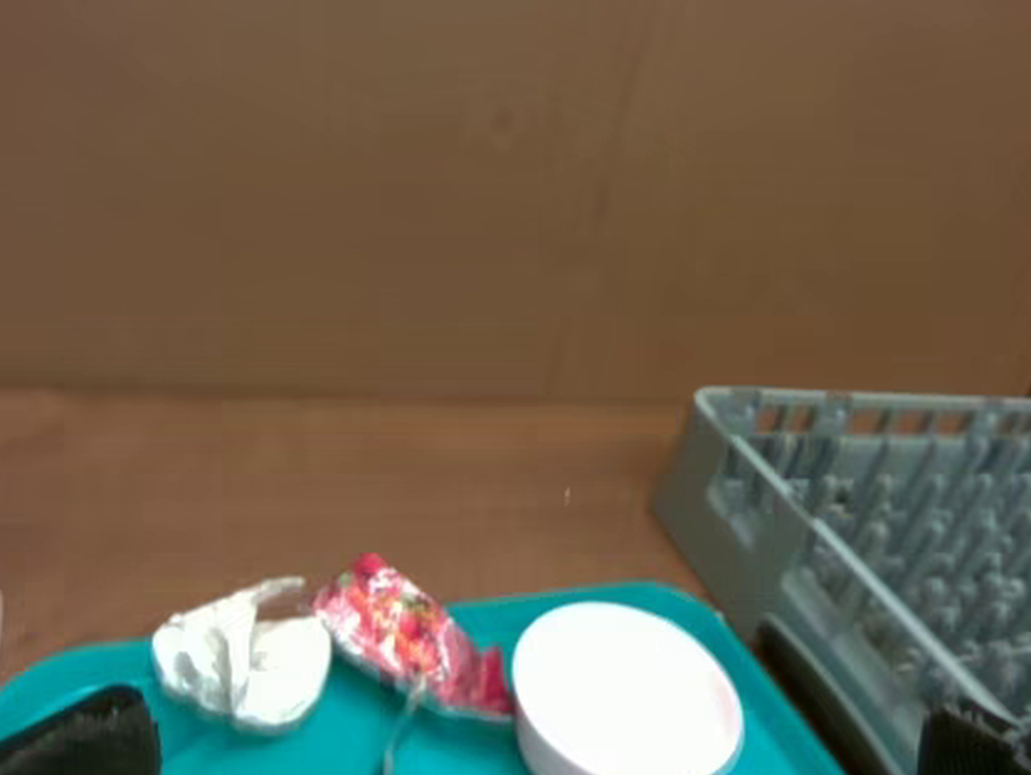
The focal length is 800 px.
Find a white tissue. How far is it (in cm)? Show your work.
Location: (238, 665)
Endpoints: (221, 599), (272, 731)
Span in pixels = √((272 − 221)² + (731 − 599)²) = 142 px
Physical span ≈ 6.7 cm
Depth = focal length × physical span / span in pixels = 800 × 6.7 / 142 = 37.7 cm
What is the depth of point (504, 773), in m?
0.41
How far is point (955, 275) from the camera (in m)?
0.85
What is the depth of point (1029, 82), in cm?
74.6
